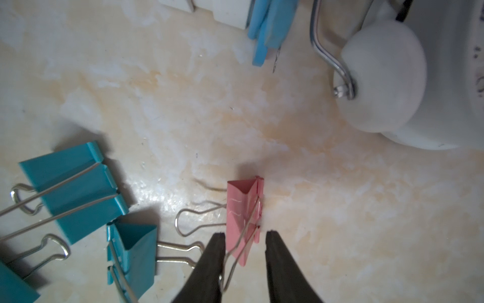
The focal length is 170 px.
The TCP, moving up or down in the tool frame to center on the pink folding binder clip near (243, 209), needs to go 1.0 centimetres up.
Only counting the approach direction, the pink folding binder clip near (243, 209) is forward of the fingertip plane by 1.5 centimetres.
